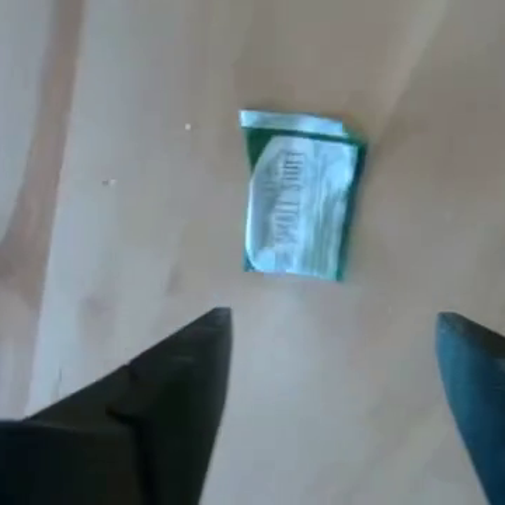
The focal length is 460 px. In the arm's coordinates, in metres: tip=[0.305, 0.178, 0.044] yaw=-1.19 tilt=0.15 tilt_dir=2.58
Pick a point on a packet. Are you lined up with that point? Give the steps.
Packet: pixel (305, 152)
Going straight down, the gripper lands at: (347, 260)
Error right in the image ≈ -0.013 m
Error up in the image ≈ 0.035 m
Image right, in the arm's axes = (cos(yaw), sin(yaw)) = (cos(-1.19), sin(-1.19)) = (0.372, -0.928)
Image up, in the arm's axes = (-sin(yaw), cos(yaw)) = (0.928, 0.372)
Move = error right × image right + error up × image up = -0.013 × (0.372, -0.928) + 0.035 × (0.928, 0.372) = (0.028, 0.025) m
Goal = tip + move = (0.305, 0.178) + (0.028, 0.025) = (0.333, 0.203) m
Distance to move = √(0.028² + 0.025²) = 0.038 m
Lined up (within 0.02 m)? 0.038 ≥ 0.02, so no
